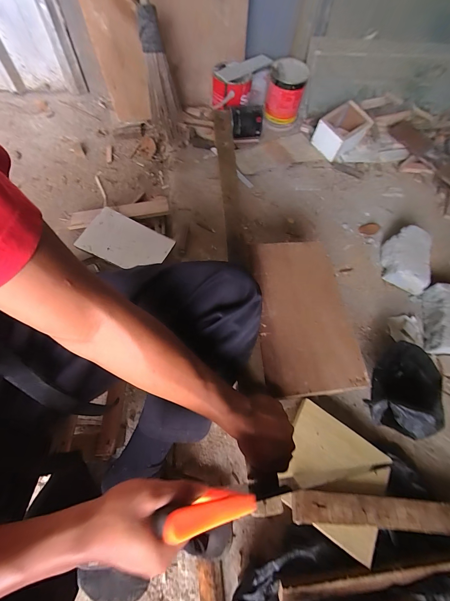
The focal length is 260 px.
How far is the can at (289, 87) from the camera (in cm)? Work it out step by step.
Opposite edges: (292, 57), (278, 126)
True size ≈ 28.4 cm
Apparent size = √((292 - 278)² + (126 - 57)²) = 70 px
Distance = focal length · true size / apparent size = 260 · 28.4 / 70 = 105.5 cm
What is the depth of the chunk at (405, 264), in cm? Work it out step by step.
Opposite edges: (410, 224), (410, 295)
True size ≈ 22.1 cm
Apparent size = 295 - 224 = 71 px
Distance = focal length · true size / apparent size = 260 · 22.1 / 71 = 80.9 cm
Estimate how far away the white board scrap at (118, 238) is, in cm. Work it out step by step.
Opposite edges: (87, 225), (162, 262)
True size ≈ 25.4 cm
Apparent size = √((162 - 87)² + (262 - 225)²) = 84 px
Distance = focal length · true size / apparent size = 260 · 25.4 / 84 = 78.6 cm
